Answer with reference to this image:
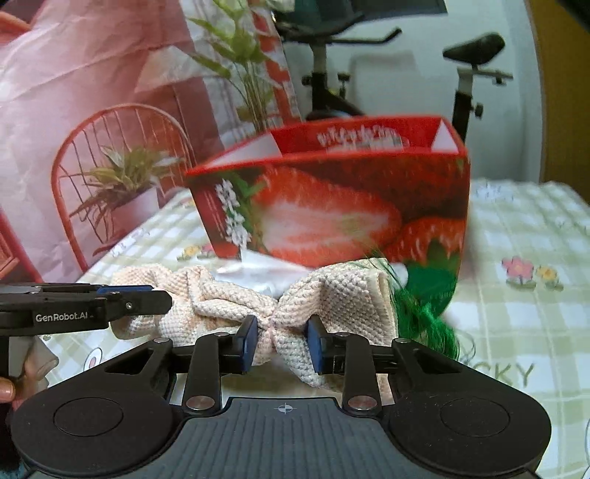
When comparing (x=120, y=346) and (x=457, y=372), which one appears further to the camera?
(x=120, y=346)

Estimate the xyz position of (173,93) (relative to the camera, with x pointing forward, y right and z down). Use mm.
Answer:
(637, -311, -467)

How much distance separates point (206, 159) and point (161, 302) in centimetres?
71.4

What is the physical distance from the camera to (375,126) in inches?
15.15

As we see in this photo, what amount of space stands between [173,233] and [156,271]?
0.30 meters

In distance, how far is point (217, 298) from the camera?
0.16m

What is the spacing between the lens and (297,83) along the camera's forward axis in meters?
1.06

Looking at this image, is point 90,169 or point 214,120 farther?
point 214,120

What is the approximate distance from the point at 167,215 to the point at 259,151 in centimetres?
29.6

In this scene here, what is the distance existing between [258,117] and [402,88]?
71.1cm

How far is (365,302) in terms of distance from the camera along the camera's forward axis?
120mm

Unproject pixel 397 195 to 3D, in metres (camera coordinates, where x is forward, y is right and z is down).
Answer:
(0.217, 0.097, -0.053)

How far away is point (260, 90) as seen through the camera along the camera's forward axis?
0.85 m

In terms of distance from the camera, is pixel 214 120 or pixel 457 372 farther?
pixel 214 120

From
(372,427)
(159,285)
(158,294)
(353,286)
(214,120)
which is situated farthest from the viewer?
(214,120)

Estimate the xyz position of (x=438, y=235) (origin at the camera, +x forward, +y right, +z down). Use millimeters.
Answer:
(219, 139, -20)

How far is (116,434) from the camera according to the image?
0.133 feet

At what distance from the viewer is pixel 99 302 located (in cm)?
13.8

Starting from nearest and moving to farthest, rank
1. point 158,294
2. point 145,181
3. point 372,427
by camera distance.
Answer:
1. point 372,427
2. point 158,294
3. point 145,181

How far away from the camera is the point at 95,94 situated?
18.65 inches

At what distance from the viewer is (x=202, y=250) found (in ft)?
1.38

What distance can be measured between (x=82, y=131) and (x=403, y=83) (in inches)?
49.55

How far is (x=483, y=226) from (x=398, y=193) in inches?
7.48
